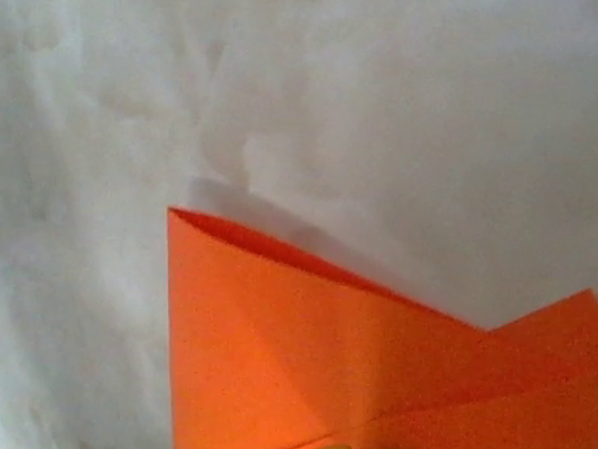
Can you see whether point (x=201, y=307) or the paper plane at pixel (x=342, y=349) is farther from the camera? Answer in a sentence.
When point (x=201, y=307) and the paper plane at pixel (x=342, y=349) are compared by camera distance, the farther is point (x=201, y=307).
Say which is more distant from the camera: point (x=339, y=429) or point (x=571, y=93). Answer in a sentence.
Checking point (x=339, y=429) against point (x=571, y=93), the farther from the camera turns out to be point (x=339, y=429).
between point (x=148, y=303) and point (x=338, y=101) which is further from camera
Answer in a sentence.
Depth comparison of point (x=148, y=303) and point (x=338, y=101): the farther is point (x=148, y=303).
I want the one farther from the camera, point (x=438, y=164) or point (x=239, y=60). Answer in a sentence.
Between point (x=239, y=60) and point (x=438, y=164), the one that lies farther from the camera is point (x=239, y=60).
Measure how far point (x=571, y=93) and the paper plane at pixel (x=342, y=349) are from each other. [inches] Answer in a sentence.
Measured point to point, point (x=571, y=93) and the paper plane at pixel (x=342, y=349) are 1.9 inches apart.
